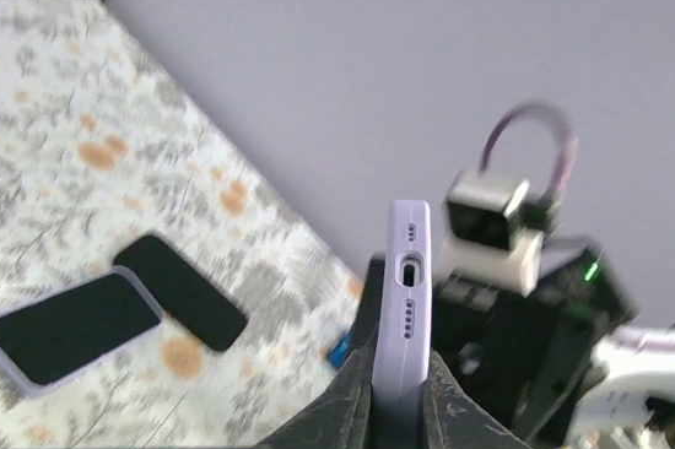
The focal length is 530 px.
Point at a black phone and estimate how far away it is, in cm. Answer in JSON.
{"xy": [195, 303], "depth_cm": 58.2}
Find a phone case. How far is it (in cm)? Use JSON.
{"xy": [33, 389], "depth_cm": 41.2}
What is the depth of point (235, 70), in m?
0.805
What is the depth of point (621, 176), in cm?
75.0
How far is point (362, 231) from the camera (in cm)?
88.0
